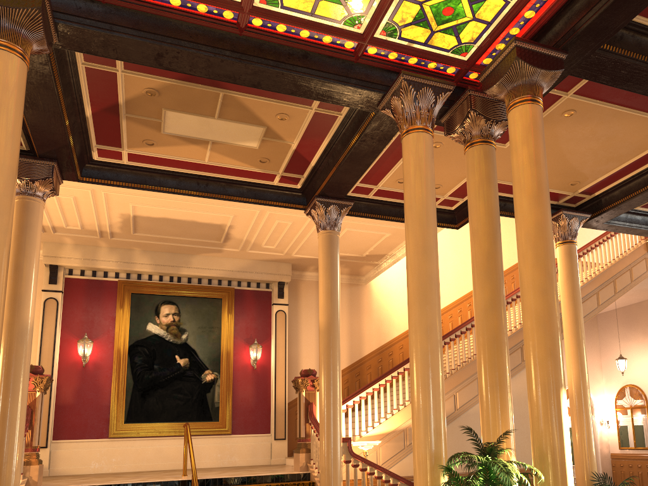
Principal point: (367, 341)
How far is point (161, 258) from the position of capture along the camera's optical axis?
12270 millimetres

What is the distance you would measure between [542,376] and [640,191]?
5721 mm

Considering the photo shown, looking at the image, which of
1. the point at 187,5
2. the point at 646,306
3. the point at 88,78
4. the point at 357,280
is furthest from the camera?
the point at 646,306

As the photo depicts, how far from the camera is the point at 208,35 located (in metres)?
5.50

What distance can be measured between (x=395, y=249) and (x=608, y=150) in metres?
5.29

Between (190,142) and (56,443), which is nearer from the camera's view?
(190,142)

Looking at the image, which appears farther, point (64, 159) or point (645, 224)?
point (645, 224)

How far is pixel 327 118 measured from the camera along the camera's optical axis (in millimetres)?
7200

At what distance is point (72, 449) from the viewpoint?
1133 cm

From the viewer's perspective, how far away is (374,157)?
7.66 meters

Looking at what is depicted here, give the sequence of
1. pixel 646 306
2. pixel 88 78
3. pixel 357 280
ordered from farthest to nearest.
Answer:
pixel 646 306 > pixel 357 280 > pixel 88 78

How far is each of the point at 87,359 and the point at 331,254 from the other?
6.32 metres

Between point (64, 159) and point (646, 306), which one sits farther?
point (646, 306)

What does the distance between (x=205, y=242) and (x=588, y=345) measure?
12051 millimetres

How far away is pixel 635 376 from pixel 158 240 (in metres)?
13.5

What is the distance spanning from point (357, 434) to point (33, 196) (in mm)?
6214

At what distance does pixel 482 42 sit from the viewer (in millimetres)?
5881

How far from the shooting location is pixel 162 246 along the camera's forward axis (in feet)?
39.2

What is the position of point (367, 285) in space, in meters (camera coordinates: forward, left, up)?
(14.78, 0.00, 1.49)

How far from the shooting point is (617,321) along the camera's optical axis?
16893 mm

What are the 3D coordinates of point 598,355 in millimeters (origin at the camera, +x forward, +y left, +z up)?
(17411, -7317, -452)

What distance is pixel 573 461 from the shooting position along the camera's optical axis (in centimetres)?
1653

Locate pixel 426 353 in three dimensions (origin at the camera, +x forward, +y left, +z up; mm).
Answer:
(5576, -598, -126)
